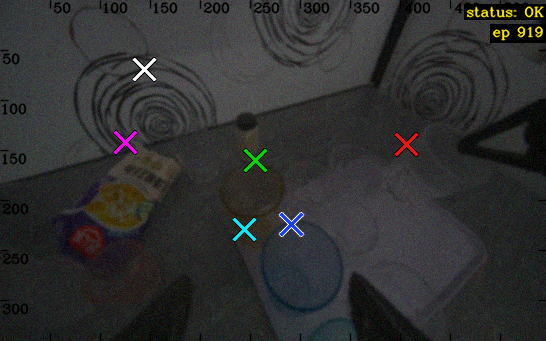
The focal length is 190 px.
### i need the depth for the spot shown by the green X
about 0.479 m

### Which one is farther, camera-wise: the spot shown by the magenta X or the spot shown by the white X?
the spot shown by the magenta X

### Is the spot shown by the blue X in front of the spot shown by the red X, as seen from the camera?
yes

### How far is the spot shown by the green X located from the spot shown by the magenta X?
about 0.362 m

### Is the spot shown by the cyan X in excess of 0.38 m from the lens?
no

